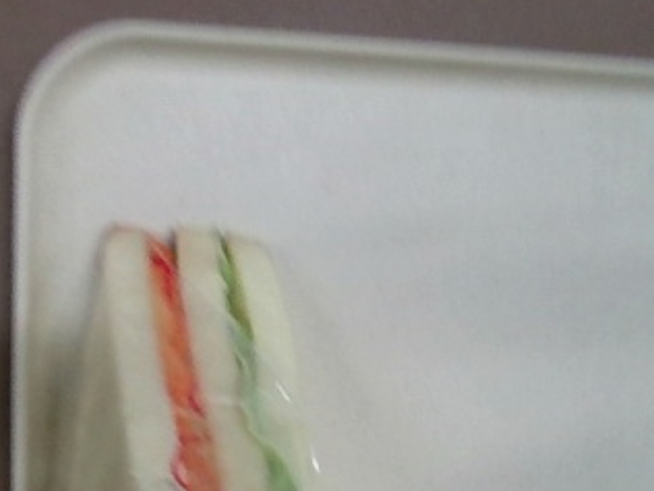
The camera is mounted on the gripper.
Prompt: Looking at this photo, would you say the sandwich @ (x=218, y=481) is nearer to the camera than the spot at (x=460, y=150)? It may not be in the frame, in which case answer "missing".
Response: yes

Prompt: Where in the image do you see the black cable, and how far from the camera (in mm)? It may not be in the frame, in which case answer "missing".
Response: missing

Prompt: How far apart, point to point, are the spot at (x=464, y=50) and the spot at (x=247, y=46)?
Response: ~70 millimeters

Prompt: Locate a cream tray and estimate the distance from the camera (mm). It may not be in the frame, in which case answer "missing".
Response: (x=557, y=297), 272 millimeters

